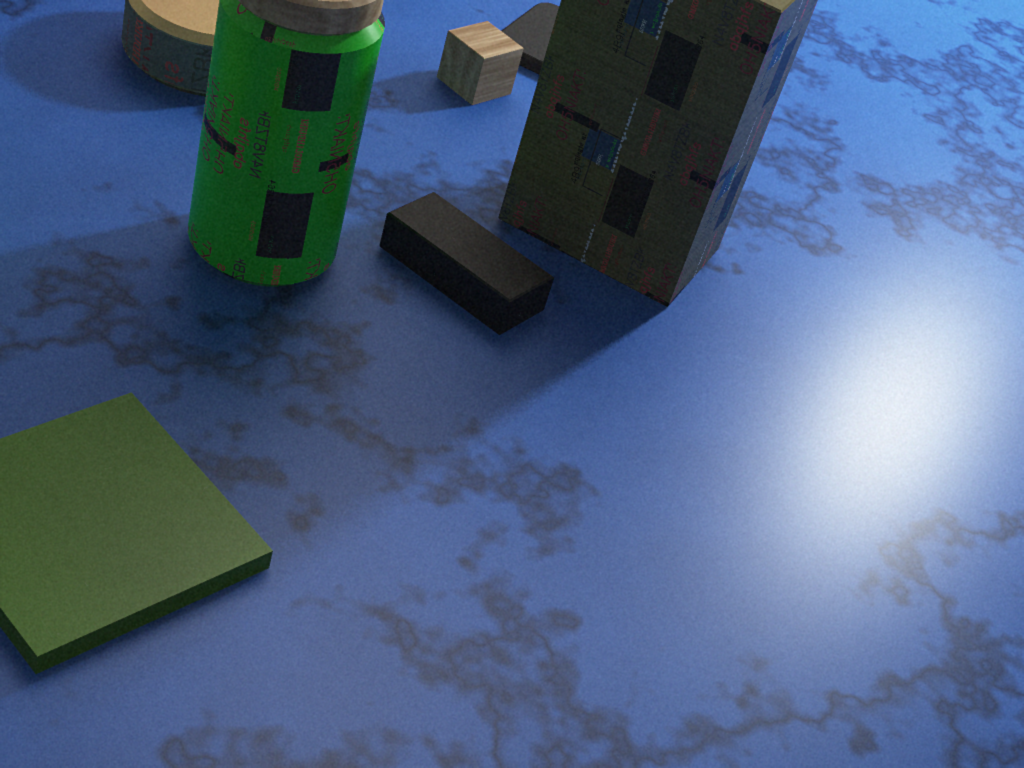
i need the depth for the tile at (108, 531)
In camera coordinates, the tile at (108, 531) has a depth of 0.57 meters.
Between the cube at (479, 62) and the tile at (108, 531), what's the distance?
distance from the cube at (479, 62) to the tile at (108, 531) is roughly 0.37 meters
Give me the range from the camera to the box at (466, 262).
The box at (466, 262) lies at roughly 0.72 meters from the camera.
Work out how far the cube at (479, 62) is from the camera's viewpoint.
In this image, the depth of the cube at (479, 62) is roughly 0.85 meters.
